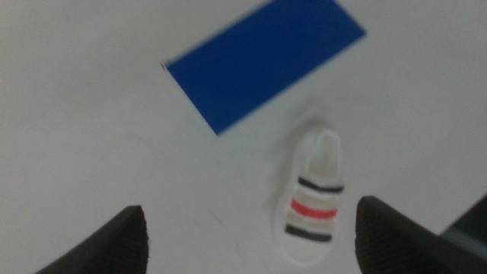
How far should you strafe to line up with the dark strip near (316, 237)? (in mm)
Laterally, the dark strip near (316, 237) lies away from the gripper tips by 57mm to the right.

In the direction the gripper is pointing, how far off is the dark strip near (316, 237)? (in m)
Moving straight along its axis, the tool tip reaches the level of the dark strip near (316, 237) after 0.137m.

